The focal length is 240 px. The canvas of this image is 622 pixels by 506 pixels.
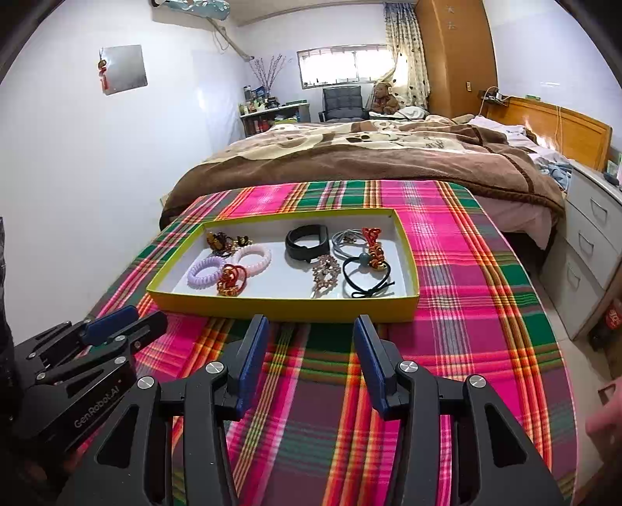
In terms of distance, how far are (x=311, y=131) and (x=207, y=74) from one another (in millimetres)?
1523

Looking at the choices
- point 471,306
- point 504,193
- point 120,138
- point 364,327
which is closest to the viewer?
point 364,327

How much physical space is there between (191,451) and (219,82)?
9.277ft

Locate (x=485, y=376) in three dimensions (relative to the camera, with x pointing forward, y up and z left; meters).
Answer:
(0.133, -0.090, -0.138)

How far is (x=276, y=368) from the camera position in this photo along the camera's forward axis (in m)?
0.177

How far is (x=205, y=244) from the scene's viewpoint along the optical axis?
345 mm

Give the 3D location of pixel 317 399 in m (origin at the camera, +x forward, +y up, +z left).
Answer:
(0.152, -0.099, -0.006)

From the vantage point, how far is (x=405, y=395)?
0.067 m

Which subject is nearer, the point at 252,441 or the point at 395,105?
the point at 252,441

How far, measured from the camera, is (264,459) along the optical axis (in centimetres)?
11.7

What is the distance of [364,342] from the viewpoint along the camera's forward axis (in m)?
0.098

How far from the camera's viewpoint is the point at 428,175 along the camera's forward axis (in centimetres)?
66.1

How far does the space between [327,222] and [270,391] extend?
216 millimetres

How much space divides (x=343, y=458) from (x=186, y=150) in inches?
85.00

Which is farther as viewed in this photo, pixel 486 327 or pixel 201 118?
pixel 201 118

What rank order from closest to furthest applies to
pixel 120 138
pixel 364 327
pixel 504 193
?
pixel 364 327
pixel 504 193
pixel 120 138

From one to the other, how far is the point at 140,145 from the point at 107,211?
1.750ft

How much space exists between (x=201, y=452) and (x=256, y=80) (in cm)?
337.0

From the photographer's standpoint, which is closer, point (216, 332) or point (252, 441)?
point (252, 441)

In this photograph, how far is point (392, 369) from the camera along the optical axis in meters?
0.076

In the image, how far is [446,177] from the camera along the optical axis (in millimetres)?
647

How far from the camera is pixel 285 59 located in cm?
219.2

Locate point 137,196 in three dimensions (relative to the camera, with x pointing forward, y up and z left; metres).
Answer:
(1.273, 0.435, 1.161)
